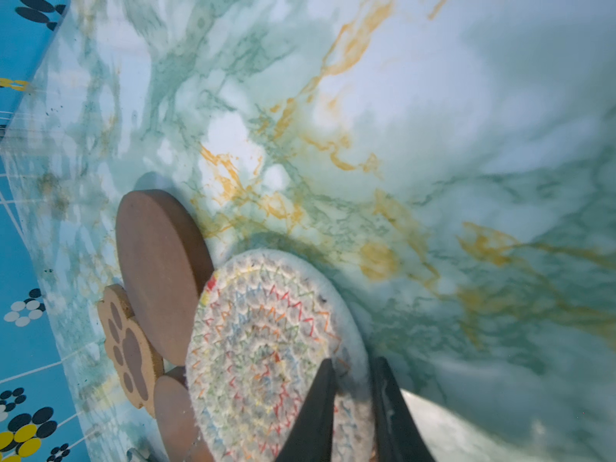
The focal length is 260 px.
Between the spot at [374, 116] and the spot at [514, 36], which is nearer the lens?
The spot at [514, 36] is the nearer one.
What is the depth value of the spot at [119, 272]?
26.7 cm from the camera.
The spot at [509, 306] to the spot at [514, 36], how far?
6.4 cm
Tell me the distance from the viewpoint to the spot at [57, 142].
Roughly 30.3 cm.
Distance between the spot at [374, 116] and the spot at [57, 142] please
They're about 35.1 cm apart.
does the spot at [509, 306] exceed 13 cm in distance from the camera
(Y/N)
N
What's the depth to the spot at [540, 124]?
Roughly 5.1 cm from the viewpoint.
